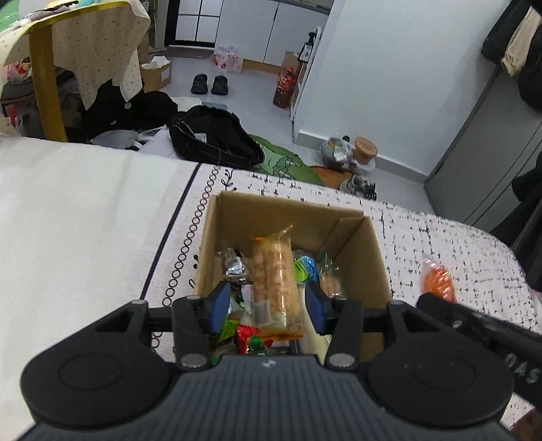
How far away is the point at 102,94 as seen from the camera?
0.754m

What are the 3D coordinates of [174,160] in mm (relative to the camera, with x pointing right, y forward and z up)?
(-145, 363, 102)

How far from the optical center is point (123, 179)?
0.321 meters

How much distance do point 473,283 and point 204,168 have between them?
50.6 cm

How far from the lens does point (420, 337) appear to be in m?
0.061

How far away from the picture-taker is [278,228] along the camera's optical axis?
25.0 centimetres

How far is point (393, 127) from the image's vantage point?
1187mm

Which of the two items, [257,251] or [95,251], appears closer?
[257,251]

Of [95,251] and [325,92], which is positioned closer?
[95,251]

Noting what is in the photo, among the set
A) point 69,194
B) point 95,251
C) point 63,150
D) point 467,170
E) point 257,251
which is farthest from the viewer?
point 467,170

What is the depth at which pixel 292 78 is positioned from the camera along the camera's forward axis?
4.561 feet

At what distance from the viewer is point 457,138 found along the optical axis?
111.3cm

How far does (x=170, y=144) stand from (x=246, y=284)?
79.9 centimetres

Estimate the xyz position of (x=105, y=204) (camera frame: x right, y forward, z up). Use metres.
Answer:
(-0.218, 0.289, 0.029)

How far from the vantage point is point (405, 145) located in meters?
1.251

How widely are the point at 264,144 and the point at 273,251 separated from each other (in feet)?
3.642

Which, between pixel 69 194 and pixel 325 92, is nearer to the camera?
pixel 69 194

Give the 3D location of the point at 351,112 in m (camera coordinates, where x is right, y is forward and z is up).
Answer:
(0.437, 1.172, 0.595)

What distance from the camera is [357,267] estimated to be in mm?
246

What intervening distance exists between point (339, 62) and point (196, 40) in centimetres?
210.0

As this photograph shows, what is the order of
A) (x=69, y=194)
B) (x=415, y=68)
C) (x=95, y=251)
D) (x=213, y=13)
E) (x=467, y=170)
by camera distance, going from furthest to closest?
(x=213, y=13) → (x=467, y=170) → (x=415, y=68) → (x=69, y=194) → (x=95, y=251)

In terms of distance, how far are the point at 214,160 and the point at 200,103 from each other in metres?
0.751

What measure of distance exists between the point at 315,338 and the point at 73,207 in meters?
0.342
